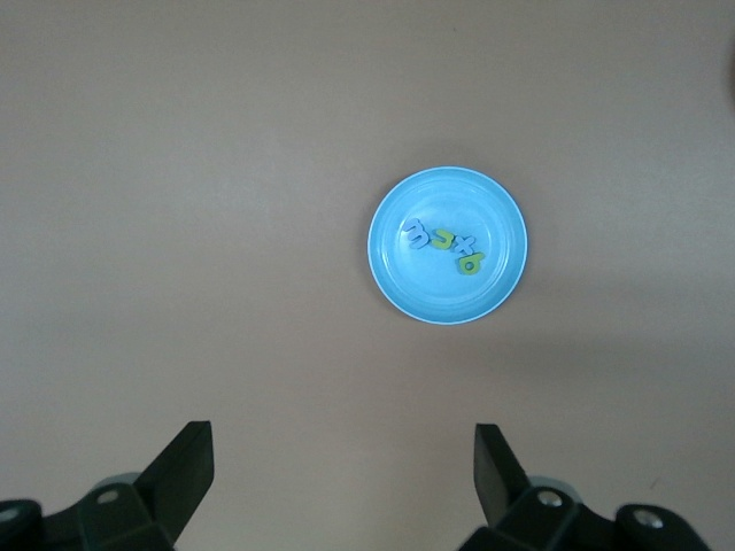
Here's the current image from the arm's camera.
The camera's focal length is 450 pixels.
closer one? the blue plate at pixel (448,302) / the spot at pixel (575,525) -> the spot at pixel (575,525)
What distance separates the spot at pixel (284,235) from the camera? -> 0.605 metres
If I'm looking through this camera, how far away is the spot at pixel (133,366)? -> 0.643 metres
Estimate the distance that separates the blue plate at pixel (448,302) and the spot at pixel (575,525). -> 0.491 metres
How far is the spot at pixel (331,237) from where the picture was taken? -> 0.599 metres
